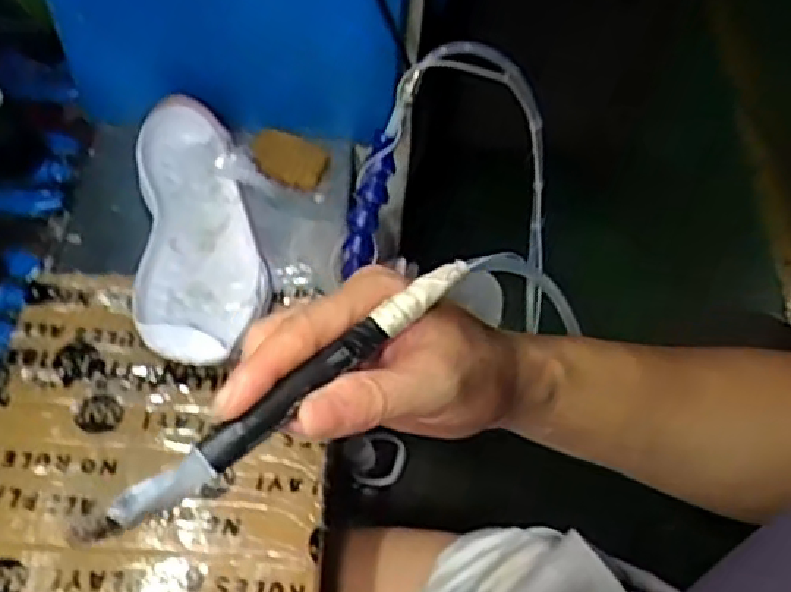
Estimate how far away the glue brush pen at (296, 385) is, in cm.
31.1
